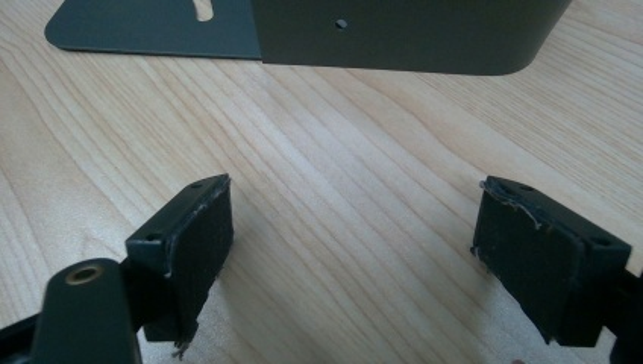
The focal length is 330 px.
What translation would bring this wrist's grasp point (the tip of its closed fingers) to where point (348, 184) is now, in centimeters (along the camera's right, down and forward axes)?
(0.0, -0.6, 0.0)

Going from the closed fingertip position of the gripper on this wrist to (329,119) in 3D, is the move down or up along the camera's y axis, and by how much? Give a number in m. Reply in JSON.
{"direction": "up", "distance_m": 0.030}

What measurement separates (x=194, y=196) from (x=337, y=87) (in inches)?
3.07

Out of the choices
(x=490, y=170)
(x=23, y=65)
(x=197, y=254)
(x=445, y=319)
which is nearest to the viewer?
(x=197, y=254)

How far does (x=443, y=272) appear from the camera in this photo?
99 mm

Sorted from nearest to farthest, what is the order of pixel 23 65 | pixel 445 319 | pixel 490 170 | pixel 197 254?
pixel 197 254
pixel 445 319
pixel 490 170
pixel 23 65

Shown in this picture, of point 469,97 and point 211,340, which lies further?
point 469,97

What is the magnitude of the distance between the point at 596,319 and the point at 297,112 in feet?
0.34

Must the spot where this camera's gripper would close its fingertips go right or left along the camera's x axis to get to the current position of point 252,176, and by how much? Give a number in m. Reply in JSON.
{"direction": "left", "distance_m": 0.032}

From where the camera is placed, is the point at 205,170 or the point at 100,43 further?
the point at 100,43

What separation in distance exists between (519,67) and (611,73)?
3.9 cm

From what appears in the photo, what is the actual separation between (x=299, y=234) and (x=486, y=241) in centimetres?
5.3

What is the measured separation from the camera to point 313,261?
10.0 centimetres

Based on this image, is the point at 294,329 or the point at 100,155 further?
the point at 100,155

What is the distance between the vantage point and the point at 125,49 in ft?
0.46

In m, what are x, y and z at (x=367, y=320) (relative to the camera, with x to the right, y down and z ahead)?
(0.013, 0.039, 0.092)

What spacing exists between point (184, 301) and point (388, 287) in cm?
5.7

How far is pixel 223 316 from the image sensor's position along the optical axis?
93 mm

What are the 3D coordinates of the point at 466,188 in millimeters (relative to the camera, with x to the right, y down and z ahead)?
(49, 2, 111)

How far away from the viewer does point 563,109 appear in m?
0.13

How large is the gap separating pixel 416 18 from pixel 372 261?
0.282 ft

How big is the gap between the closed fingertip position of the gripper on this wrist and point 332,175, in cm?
1.0

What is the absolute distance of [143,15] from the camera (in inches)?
5.98

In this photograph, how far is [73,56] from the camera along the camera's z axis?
0.14 meters

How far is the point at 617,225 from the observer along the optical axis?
10.5cm

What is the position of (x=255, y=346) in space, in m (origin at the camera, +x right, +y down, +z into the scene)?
(-0.018, 0.045, 0.089)

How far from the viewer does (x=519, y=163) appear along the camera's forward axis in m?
0.12
